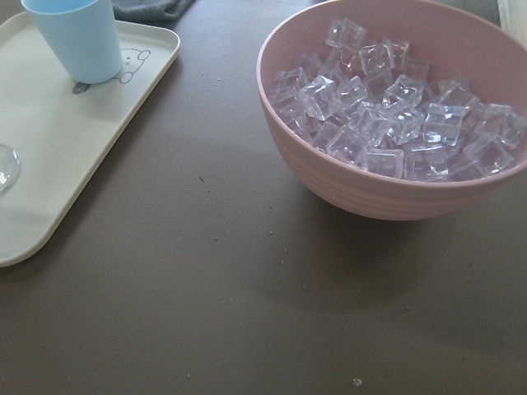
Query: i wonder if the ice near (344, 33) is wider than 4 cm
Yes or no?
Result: no
